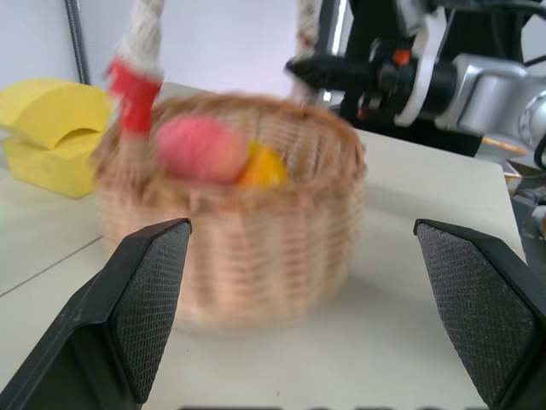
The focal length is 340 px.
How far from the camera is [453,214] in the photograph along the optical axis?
43.3cm

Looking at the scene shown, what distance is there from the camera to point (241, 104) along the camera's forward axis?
308mm

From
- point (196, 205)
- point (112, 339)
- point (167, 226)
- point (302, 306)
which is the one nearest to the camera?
point (112, 339)

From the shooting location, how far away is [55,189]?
381mm

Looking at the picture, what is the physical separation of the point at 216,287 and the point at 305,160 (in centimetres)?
13.8

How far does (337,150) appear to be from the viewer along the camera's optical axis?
257mm

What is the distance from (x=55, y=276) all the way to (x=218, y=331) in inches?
5.69

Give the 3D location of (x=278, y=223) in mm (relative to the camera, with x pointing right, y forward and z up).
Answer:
(3, 181, -9)

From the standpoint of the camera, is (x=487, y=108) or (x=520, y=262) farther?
(x=487, y=108)

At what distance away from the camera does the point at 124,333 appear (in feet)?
0.204

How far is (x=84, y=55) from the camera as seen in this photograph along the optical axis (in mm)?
880

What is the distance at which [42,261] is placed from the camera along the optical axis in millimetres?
281

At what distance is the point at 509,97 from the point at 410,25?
0.093m

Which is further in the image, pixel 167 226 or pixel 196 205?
pixel 196 205

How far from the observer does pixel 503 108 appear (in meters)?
0.256

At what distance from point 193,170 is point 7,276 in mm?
185

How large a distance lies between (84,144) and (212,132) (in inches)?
9.71

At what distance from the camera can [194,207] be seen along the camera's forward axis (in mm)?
172

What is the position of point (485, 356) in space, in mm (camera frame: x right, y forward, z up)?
(45, 71, -32)

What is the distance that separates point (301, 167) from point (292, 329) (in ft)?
0.426

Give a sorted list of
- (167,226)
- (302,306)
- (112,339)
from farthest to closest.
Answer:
(302,306), (167,226), (112,339)

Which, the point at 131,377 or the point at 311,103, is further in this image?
the point at 311,103

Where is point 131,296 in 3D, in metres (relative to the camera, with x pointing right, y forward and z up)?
(-0.028, 0.065, -0.018)
